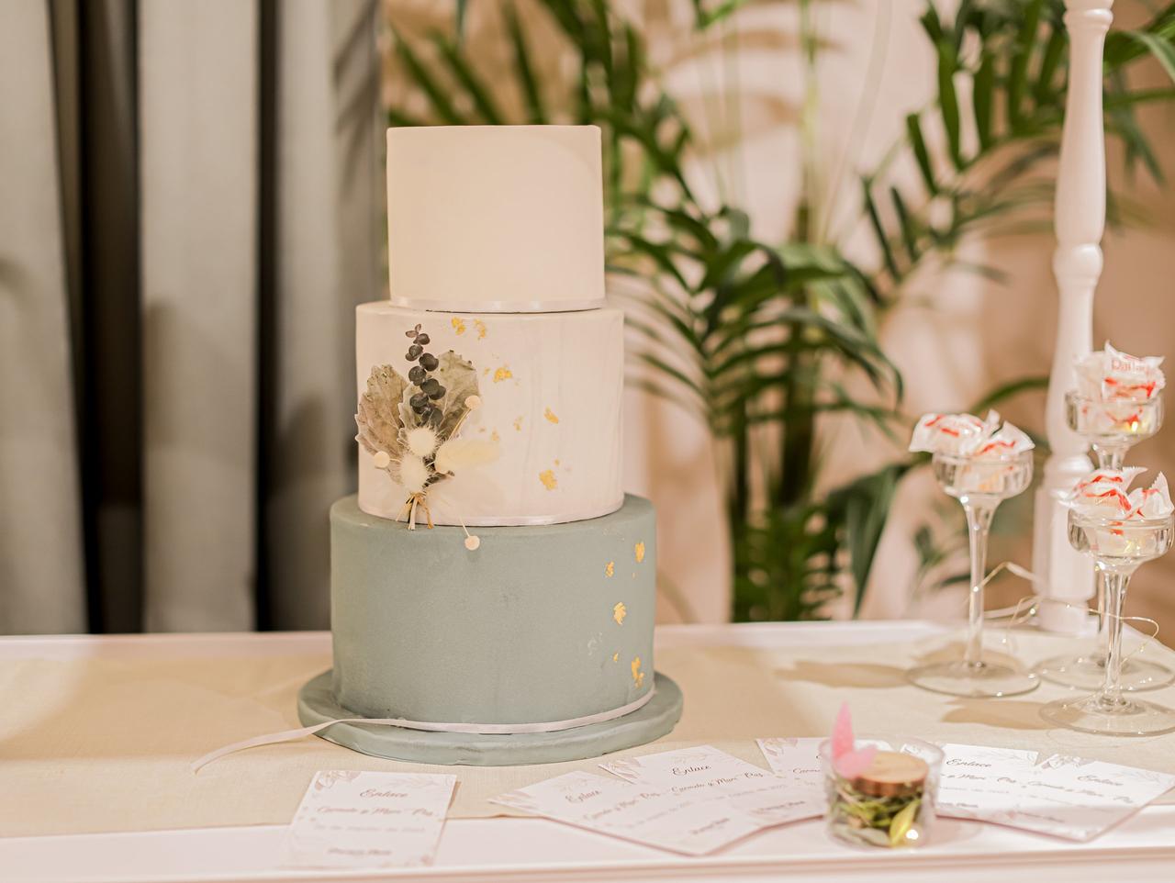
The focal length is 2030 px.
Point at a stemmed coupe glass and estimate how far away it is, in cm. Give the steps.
Location: (979, 511)
Edge pixels: (972, 694), (984, 457)
Apparent size = √((984 − 972)² + (694 − 457)²) = 237 px
Actual size ≈ 17.2 cm
Depth = focal length × actual size / apparent size = 2030 × 17.2 / 237 = 147.3 cm
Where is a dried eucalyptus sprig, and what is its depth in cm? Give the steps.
Location: (420, 421)
Edge pixels: (414, 528), (419, 325)
Apparent size = √((419 − 414)² + (528 − 325)²) = 203 px
Actual size ≈ 13.1 cm
Depth = focal length × actual size / apparent size = 2030 × 13.1 / 203 = 131.0 cm
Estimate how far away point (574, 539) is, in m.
1.321
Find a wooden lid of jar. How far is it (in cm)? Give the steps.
Location: (892, 775)
Edge pixels: (852, 783), (930, 768)
Apparent size = √((930 − 852)² + (783 − 768)²) = 79 px
Actual size ≈ 4.6 cm
Depth = focal length × actual size / apparent size = 2030 × 4.6 / 79 = 118.2 cm
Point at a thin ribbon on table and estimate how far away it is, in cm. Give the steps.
Location: (430, 727)
Edge pixels: (191, 765), (653, 695)
Apparent size = √((653 − 191)² + (765 − 695)²) = 467 px
Actual size ≈ 30.5 cm
Depth = focal length × actual size / apparent size = 2030 × 30.5 / 467 = 132.6 cm
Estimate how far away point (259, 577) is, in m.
1.881
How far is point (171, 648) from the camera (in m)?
1.552
